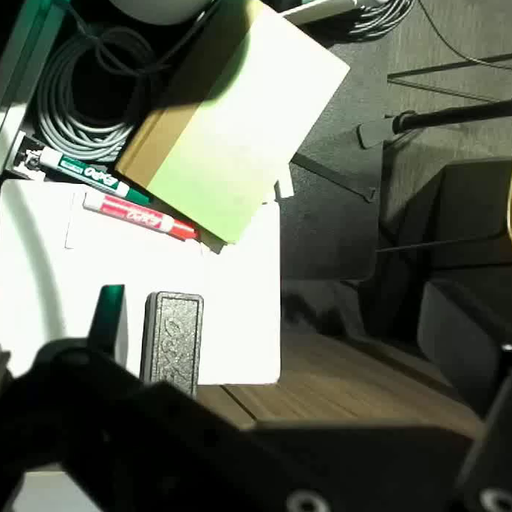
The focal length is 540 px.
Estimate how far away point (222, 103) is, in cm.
54.2
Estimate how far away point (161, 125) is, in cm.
54.1
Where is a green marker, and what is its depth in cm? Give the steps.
Location: (37, 156)
Edge pixels: (18, 148), (147, 196)
Apparent size = √((147 − 18)² + (196 − 148)²) = 138 px
Actual size ≈ 13.6 cm
Distance from the camera = focal length × actual size ÷ apparent size = 540 × 13.6 ÷ 138 = 53.2 cm
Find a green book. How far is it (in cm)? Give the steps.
Location: (257, 77)
Edge pixels: (173, 207), (291, 24)
Apparent size = √((291 − 173)² + (207 − 24)²) = 218 px
Actual size ≈ 22.0 cm
Distance from the camera = focal length × actual size ÷ apparent size = 540 × 22.0 ÷ 218 = 54.5 cm
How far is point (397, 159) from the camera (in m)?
1.799
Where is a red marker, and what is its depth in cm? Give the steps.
Location: (103, 204)
Edge pixels: (85, 197), (196, 233)
Apparent size = √((196 − 85)² + (233 − 197)²) = 117 px
Actual size ≈ 11.9 cm
Distance from the camera = focal length × actual size ÷ apparent size = 540 × 11.9 ÷ 117 = 54.9 cm
